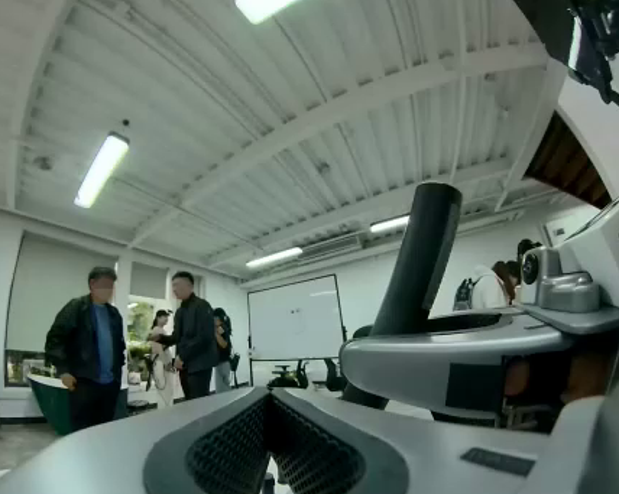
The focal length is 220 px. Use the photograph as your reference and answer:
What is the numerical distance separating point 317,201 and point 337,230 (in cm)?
107.5

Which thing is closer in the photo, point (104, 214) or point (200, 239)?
point (104, 214)

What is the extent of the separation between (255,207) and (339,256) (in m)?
2.061

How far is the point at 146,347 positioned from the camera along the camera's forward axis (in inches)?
110.02

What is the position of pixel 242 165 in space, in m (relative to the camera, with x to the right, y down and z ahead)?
(-0.623, -0.807, 2.017)

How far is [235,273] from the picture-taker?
15.464 ft

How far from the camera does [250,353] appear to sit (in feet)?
7.839

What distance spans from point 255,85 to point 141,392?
13.315 feet

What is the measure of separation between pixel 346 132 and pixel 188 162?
1628 mm

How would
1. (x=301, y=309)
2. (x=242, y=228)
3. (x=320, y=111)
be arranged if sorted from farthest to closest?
(x=242, y=228), (x=301, y=309), (x=320, y=111)

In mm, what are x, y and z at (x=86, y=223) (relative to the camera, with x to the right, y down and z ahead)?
(-3112, -482, 2148)

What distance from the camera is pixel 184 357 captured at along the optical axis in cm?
143.7

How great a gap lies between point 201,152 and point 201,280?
3.109 m

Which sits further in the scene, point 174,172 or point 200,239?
point 200,239

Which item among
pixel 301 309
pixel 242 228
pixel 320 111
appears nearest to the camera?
pixel 320 111

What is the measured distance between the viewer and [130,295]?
2.782 m

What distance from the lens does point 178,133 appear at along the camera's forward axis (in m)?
1.689

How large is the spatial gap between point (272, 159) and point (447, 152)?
2119 millimetres

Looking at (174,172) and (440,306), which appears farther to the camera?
(440,306)

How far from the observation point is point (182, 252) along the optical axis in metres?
3.745

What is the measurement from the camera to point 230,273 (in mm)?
4686

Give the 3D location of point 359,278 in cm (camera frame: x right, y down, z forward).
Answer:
(103.6, 62.4, 450.8)

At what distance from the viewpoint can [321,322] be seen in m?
2.243
